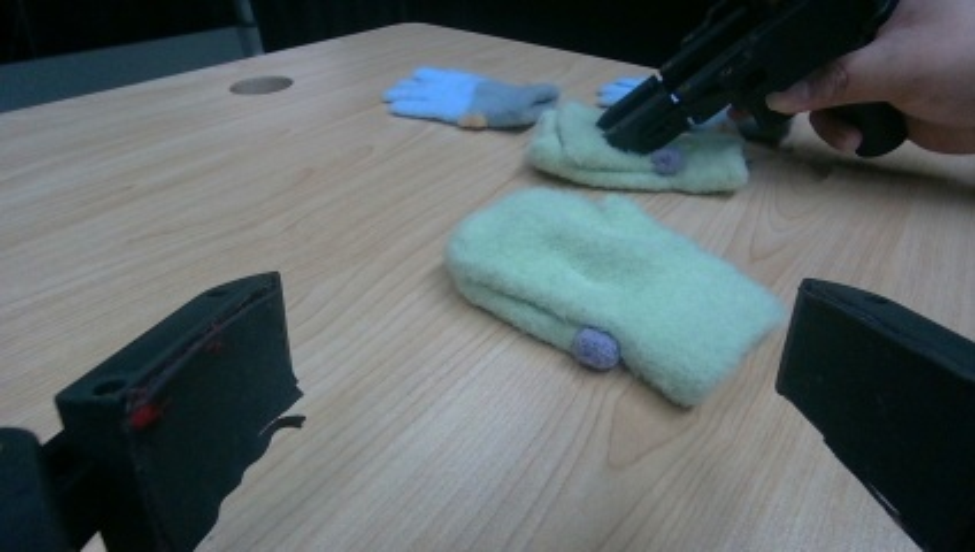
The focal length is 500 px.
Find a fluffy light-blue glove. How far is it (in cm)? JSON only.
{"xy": [461, 97], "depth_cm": 35.4}
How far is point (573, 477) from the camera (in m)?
0.138
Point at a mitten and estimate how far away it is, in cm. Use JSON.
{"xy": [566, 263], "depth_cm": 18.1}
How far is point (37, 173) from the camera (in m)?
0.283
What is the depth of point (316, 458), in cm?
14.2
